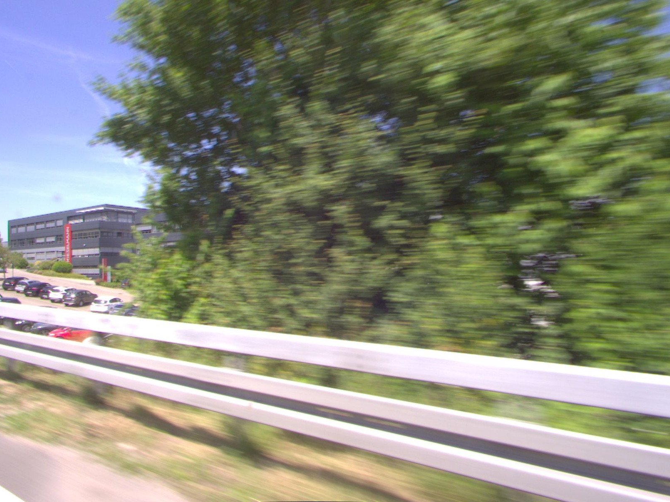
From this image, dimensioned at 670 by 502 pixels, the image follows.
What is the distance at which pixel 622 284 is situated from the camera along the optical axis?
4838mm

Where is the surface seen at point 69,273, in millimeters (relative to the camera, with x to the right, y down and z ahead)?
(-48288, 3911, 71916)

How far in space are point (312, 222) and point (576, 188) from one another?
3.50 m

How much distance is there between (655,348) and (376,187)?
3603 millimetres

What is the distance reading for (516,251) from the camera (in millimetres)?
5351

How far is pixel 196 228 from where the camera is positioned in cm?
974

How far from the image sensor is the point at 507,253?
17.8 feet

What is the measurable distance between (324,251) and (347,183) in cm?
103

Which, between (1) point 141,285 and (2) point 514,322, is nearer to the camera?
(2) point 514,322

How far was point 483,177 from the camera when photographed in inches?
232

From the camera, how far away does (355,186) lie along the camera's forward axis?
235 inches

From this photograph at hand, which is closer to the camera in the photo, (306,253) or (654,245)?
(654,245)

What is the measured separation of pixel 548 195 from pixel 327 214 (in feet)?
9.74

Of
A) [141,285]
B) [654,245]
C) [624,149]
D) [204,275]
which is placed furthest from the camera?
[141,285]

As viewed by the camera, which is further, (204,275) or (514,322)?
(204,275)

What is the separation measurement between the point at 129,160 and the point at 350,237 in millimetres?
6353

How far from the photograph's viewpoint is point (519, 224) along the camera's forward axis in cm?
509

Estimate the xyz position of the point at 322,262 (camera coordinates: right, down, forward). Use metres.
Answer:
(-0.21, 0.16, 6.28)

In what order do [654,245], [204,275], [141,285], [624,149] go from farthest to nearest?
[141,285]
[204,275]
[624,149]
[654,245]

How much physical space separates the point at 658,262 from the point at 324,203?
13.0ft

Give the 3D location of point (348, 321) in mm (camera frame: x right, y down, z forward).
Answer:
(177, 953, 5748)

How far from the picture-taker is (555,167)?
524 centimetres

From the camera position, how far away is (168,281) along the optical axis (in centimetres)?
874
